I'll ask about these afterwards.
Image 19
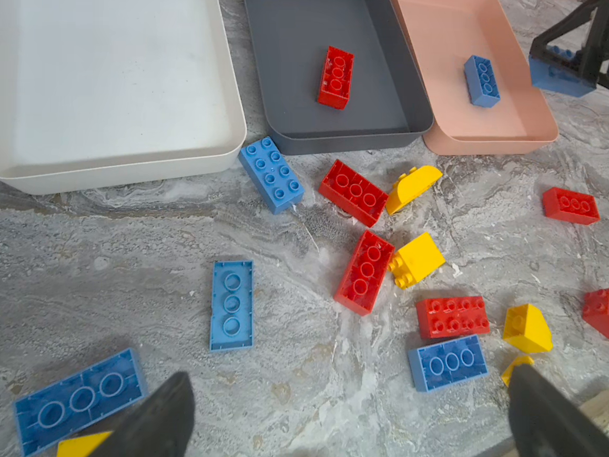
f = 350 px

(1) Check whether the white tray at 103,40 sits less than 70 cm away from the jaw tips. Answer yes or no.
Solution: yes
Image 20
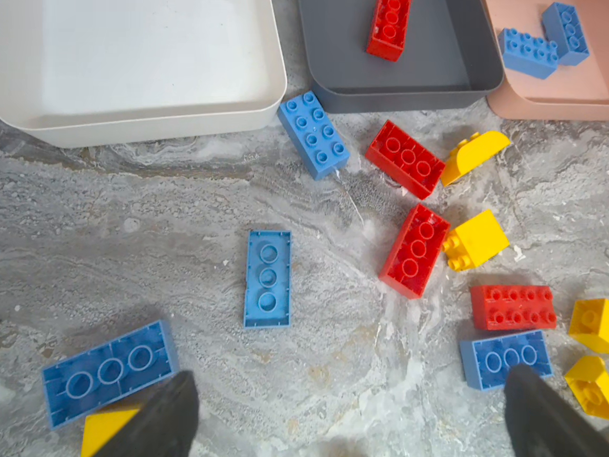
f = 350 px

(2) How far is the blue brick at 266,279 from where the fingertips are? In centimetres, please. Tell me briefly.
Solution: The blue brick at 266,279 sits 17.5 cm from the gripper's fingertips.
